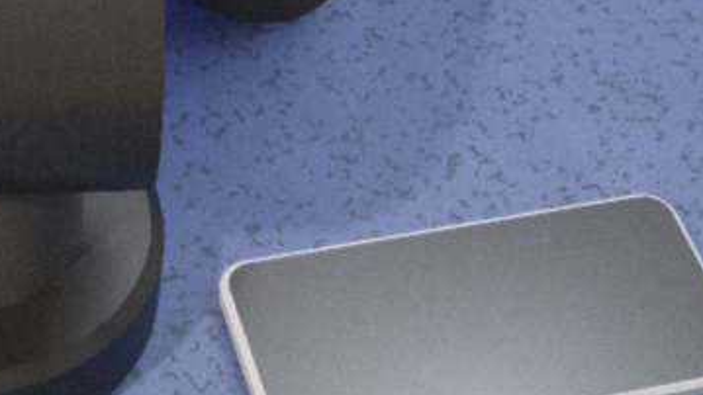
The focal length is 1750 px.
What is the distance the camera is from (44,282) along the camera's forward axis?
46.4cm

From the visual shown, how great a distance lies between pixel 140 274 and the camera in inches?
18.63

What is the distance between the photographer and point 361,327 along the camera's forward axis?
0.506m

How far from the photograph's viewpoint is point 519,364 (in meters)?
0.506

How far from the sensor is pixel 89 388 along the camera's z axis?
47.0 cm

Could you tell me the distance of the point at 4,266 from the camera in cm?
44.7
